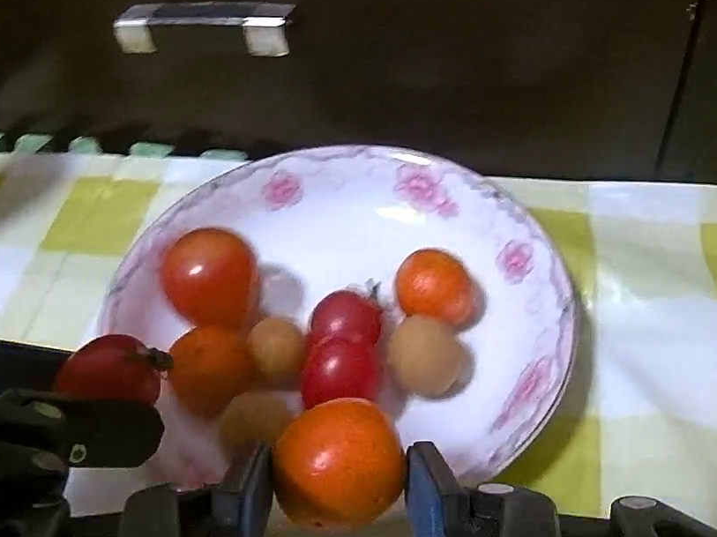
[request] If this photo were rotated 180 degrees, which would then sit nearer the top edge, the small red tomato at pixel (115, 366) or the orange fruit at pixel (336, 465)?
[reply] The orange fruit.
[request] Cropping away the lower part of the picture bit by bit, which of the orange fruit at pixel (336, 465) or the small red tomato at pixel (115, 366) is the last to remain?
[reply] The small red tomato.
[request] With two side-by-side cameras at this spot, which would have the smaller pixel offset between views: the cherry tomato at pixel (208, 270) or the orange fruit at pixel (336, 465)?
[reply] The cherry tomato.
[request] To crop this photo so the orange fruit at pixel (336, 465) is cut out but the cherry tomato at pixel (208, 270) stays in, which side should be trimmed: left or right?
[reply] Right.
[request] Cutting a strip off one side of this photo to lose the cherry tomato at pixel (208, 270) but keep the orange fruit at pixel (336, 465), which side should I cut, left or right?
[reply] Left.
[request] If the camera had to dodge the small red tomato at pixel (115, 366), which way should it dodge, left or right?
[reply] Right.
